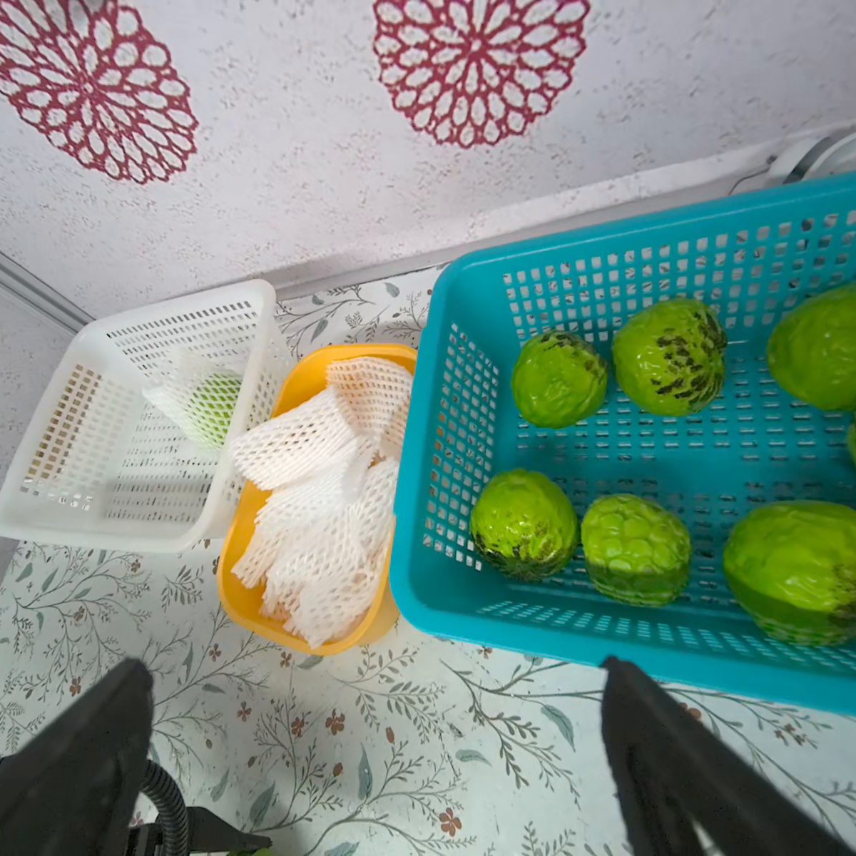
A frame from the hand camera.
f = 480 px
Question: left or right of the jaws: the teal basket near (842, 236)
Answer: Right

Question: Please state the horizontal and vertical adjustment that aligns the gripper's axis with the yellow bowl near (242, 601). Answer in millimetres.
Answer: Left 116mm, then down 221mm

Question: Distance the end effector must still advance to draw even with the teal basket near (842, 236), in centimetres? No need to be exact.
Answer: Approximately 25cm

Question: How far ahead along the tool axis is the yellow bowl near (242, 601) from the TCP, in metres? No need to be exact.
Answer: Approximately 0.23m

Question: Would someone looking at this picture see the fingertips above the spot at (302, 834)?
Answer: Yes

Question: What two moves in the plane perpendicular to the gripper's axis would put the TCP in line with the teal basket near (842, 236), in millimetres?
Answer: Right 284mm, then up 50mm

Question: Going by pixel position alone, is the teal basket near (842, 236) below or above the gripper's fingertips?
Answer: Above

